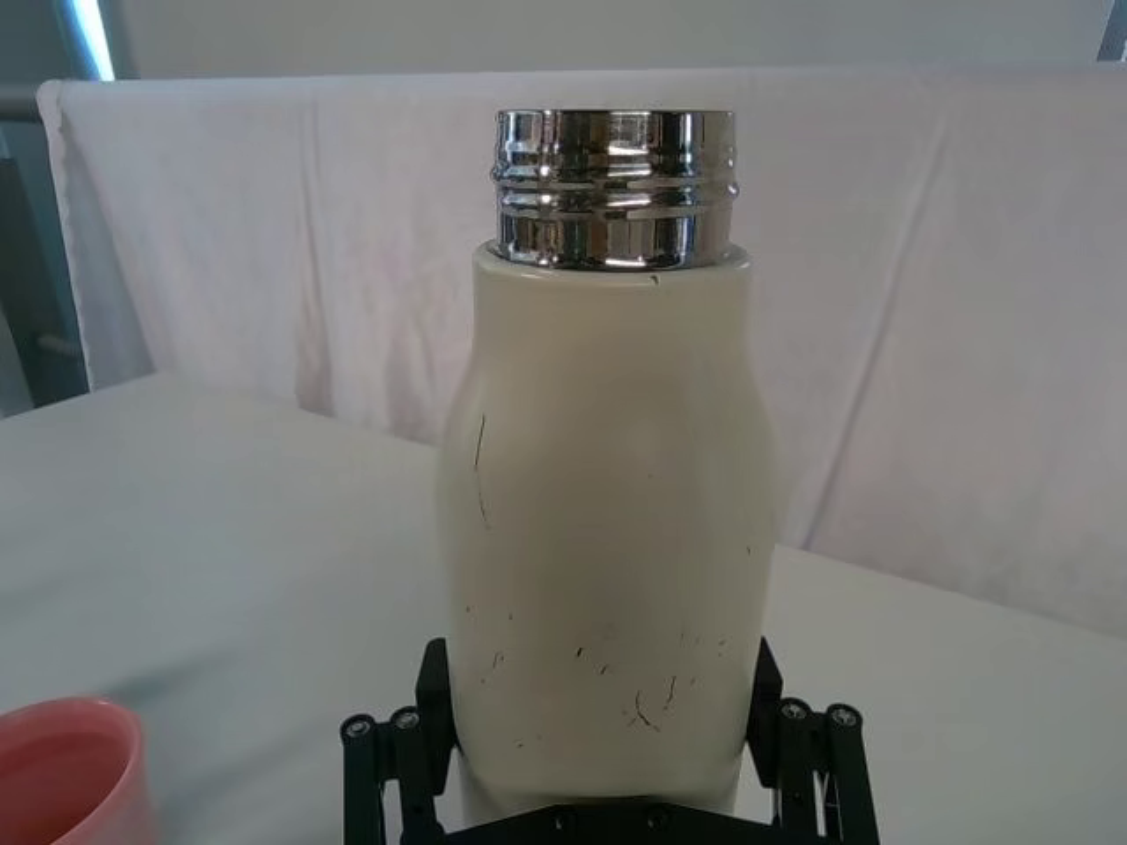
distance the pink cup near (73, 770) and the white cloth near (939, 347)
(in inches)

~19.6 in

